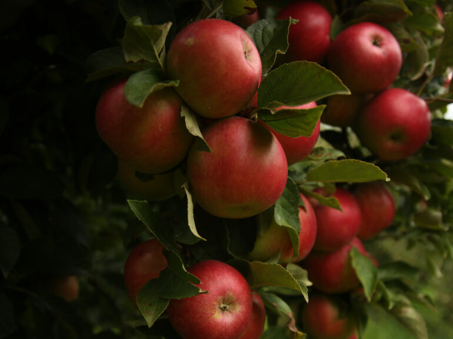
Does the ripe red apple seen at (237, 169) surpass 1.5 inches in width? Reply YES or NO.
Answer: YES
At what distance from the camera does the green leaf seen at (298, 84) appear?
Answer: 18.6 inches
